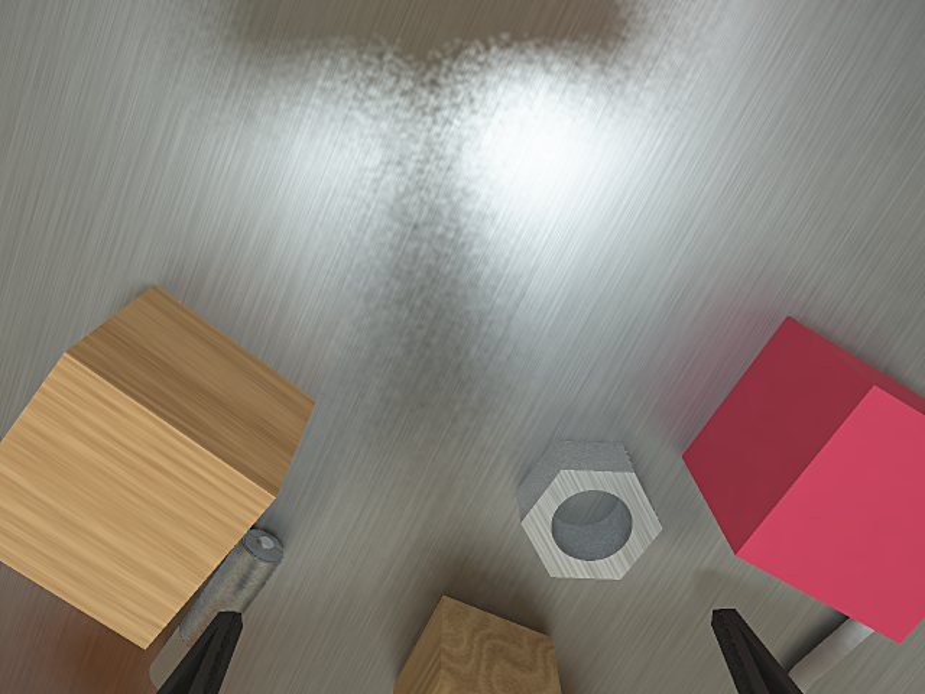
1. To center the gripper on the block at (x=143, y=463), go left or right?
Left.
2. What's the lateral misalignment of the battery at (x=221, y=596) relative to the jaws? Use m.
Left by 0.056 m.
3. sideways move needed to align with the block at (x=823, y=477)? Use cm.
Right by 5.9 cm.
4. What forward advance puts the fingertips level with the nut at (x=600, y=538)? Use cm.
Roughly 1.1 cm.
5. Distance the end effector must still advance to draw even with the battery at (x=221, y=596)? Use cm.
Roughly 0.5 cm.
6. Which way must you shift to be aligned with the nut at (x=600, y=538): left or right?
Right.
